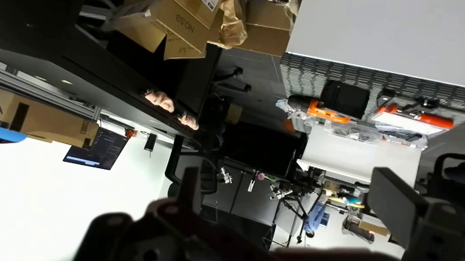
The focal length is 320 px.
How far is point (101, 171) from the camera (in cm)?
330.4
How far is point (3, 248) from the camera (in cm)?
263.0
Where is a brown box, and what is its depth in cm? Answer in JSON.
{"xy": [163, 12], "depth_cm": 98.0}
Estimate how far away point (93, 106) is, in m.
1.769
